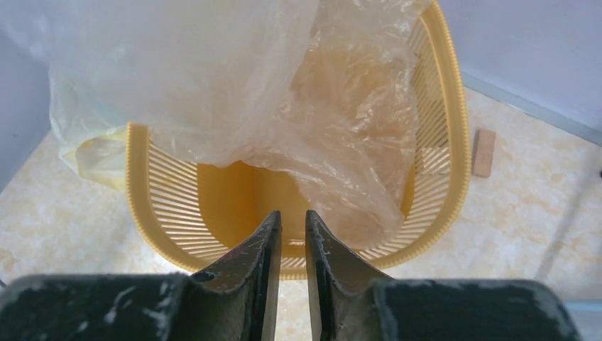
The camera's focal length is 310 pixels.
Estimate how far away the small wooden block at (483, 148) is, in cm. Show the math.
Actual size ≈ 7.9 cm
Opposite edges: (480, 176), (486, 129)
Size in pixels = √((486 − 480)² + (176 − 129)²) = 47 px
Distance = focal length × actual size / size in pixels = 310 × 7.9 / 47 = 52.1 cm
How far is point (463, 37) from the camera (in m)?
0.491
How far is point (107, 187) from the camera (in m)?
0.552
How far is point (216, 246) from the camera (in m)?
0.292
